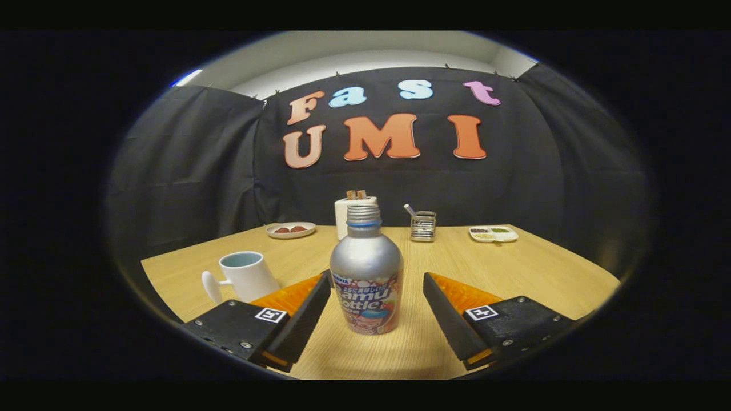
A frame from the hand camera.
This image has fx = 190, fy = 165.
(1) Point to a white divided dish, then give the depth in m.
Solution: (493, 233), 0.583 m
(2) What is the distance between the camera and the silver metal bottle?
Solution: Maybe 0.157 m.
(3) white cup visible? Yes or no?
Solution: yes
